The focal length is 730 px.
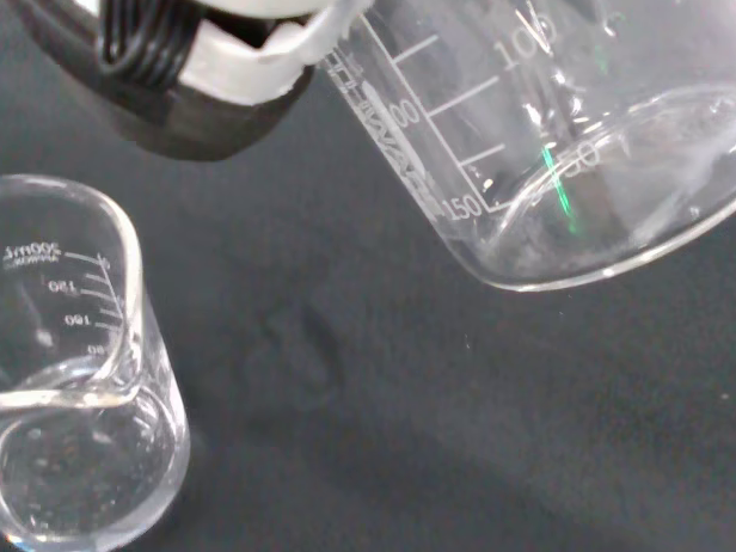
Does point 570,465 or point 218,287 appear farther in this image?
point 218,287

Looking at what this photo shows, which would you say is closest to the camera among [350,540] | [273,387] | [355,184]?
[350,540]

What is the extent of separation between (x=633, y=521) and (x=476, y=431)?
5.8cm

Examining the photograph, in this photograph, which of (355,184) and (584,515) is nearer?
(584,515)

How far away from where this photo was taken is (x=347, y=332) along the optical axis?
0.283m

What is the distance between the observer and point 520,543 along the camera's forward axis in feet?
0.771

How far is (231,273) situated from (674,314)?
180 millimetres

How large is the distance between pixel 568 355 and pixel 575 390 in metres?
0.015

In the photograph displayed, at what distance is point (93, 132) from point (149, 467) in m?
0.178

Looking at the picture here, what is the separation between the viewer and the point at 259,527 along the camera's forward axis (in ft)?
0.771

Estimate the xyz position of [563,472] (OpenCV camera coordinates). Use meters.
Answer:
(0.067, 0.067, 0.251)

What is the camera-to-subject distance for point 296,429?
0.842ft

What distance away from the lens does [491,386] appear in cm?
27.0

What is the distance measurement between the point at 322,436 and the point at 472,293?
8.7 cm

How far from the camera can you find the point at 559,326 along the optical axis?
28.8cm

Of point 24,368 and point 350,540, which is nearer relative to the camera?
point 350,540

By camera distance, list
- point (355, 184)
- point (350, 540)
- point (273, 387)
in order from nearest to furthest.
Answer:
point (350, 540), point (273, 387), point (355, 184)

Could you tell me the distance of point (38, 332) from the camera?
275mm

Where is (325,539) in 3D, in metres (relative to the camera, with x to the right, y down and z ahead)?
(-0.013, 0.084, 0.234)

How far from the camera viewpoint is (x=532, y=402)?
26.7 cm

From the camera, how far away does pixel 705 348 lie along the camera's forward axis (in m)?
0.285

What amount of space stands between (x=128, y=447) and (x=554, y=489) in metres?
0.144

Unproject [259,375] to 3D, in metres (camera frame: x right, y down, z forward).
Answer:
(-0.040, 0.037, 0.270)
